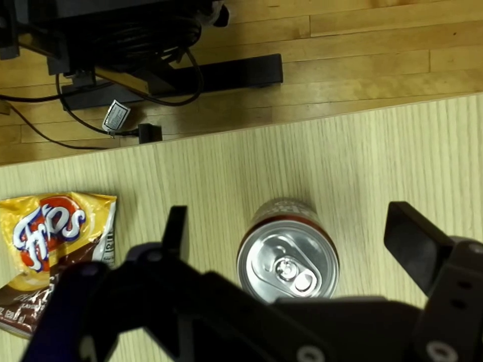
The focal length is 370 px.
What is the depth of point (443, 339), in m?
0.07
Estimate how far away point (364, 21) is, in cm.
94.7
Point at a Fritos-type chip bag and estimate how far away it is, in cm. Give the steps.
Position in the image: (57, 232)
Edge pixels: (25, 337), (68, 192)
Span in the image = √((68 - 25)² + (337 - 192)²) = 151 px
Actual span ≈ 11.5 cm
Depth = focal length × actual span / span in the image = 370 × 11.5 / 151 = 28.2 cm
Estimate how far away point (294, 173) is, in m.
0.30
